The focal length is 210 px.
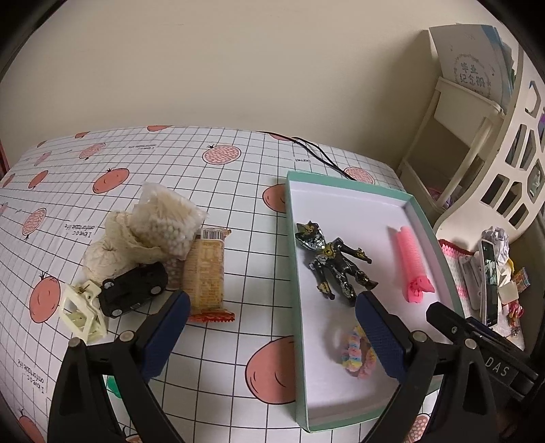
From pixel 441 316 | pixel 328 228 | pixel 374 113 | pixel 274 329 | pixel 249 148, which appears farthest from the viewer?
pixel 374 113

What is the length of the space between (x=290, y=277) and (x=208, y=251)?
0.279ft

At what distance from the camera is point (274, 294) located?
0.196 m

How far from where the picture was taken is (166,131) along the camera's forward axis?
37.3 centimetres

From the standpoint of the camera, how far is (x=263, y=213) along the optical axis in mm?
261

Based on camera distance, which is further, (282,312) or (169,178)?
(169,178)

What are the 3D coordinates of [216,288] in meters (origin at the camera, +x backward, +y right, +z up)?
(-0.166, -0.046, -0.045)

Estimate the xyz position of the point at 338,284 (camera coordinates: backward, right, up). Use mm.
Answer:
(-209, 70, -53)

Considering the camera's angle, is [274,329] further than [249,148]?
No

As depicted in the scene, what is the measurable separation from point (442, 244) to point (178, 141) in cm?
53.2

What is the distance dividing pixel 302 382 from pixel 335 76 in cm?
53.1

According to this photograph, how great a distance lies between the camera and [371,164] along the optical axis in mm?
412

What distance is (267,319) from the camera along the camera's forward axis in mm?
180

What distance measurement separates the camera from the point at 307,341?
168mm

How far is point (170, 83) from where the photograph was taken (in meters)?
0.368

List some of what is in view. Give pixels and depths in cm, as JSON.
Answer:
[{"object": "snack bar", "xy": [205, 273], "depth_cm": 17.3}, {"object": "tray", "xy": [292, 239], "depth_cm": 20.9}]

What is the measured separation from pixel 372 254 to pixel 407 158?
410 millimetres

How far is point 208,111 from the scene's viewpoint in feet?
1.431
